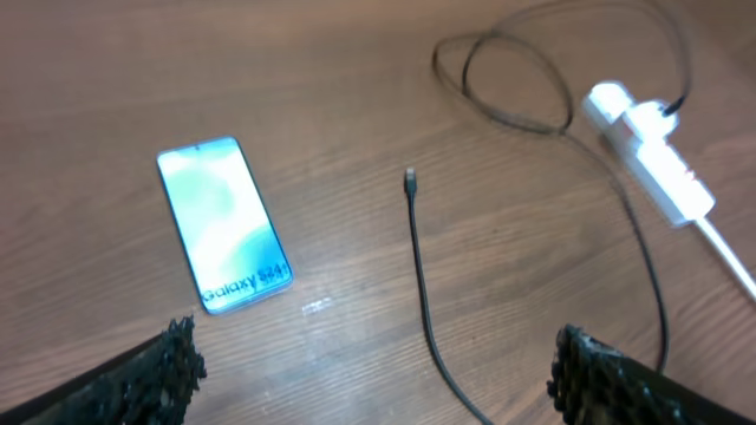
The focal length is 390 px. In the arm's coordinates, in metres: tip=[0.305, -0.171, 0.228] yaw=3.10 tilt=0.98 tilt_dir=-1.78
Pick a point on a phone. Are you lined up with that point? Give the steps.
Phone: pixel (242, 272)
Going straight down, the gripper lands at: (303, 399)
Error right in the picture ≈ -0.060 m
Error up in the picture ≈ 0.095 m
Picture right, in the arm's axes = (cos(yaw), sin(yaw)) = (cos(3.10), sin(3.10)) = (-0.999, 0.042)
Picture up, in the arm's axes = (-sin(yaw), cos(yaw)) = (-0.042, -0.999)
Move = error right × picture right + error up × picture up = -0.060 × (-0.999, 0.042) + 0.095 × (-0.042, -0.999) = (0.056, -0.097) m
Goal = tip + move = (0.305, -0.171) + (0.056, -0.097) = (0.361, -0.268) m
Length of the move = √(0.056² + (-0.097)²) = 0.112 m
Lined up (within 0.02 m)? 0.112 ≥ 0.02, so no
